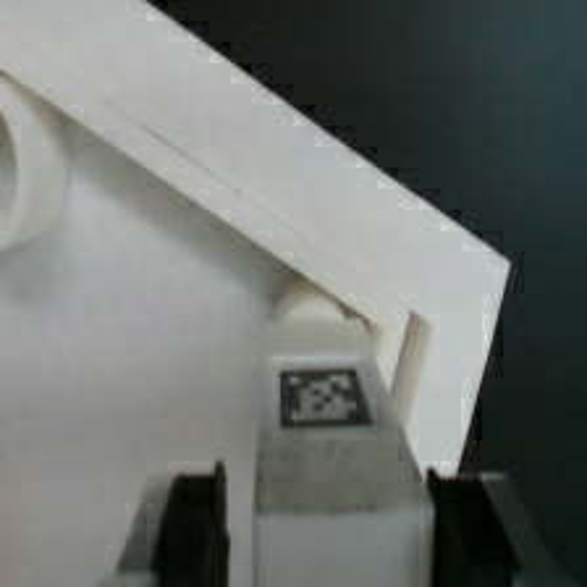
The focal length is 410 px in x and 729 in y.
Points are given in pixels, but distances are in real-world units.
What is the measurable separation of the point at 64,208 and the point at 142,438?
59 millimetres

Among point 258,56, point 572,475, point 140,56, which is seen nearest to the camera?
point 140,56

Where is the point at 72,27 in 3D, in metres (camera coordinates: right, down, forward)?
(-0.070, -0.045, 0.128)

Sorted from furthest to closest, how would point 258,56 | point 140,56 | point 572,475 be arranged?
point 572,475
point 258,56
point 140,56

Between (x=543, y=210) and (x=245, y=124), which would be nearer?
(x=245, y=124)

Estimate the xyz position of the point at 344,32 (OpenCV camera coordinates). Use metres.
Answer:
(0.018, -0.054, 0.156)

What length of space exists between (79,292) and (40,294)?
15 mm

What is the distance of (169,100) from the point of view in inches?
5.15

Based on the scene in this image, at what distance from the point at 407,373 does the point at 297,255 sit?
0.05 meters

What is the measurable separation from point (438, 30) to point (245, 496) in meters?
0.13

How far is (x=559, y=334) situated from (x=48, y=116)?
20.1 cm

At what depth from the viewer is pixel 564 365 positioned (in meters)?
0.17

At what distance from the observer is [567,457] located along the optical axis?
6.96 inches

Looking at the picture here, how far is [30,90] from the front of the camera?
137 millimetres

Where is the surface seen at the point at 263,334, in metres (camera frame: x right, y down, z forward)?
(-0.014, 0.010, 0.167)

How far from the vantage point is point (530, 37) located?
158 millimetres

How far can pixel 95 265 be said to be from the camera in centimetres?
16.3

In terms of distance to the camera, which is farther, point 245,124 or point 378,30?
point 378,30

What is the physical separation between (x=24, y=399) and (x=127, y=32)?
99 millimetres

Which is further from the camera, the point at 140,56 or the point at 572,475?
the point at 572,475

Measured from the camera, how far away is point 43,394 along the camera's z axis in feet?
0.55

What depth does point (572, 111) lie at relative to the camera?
16.1 cm

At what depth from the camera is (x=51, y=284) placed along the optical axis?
0.534ft
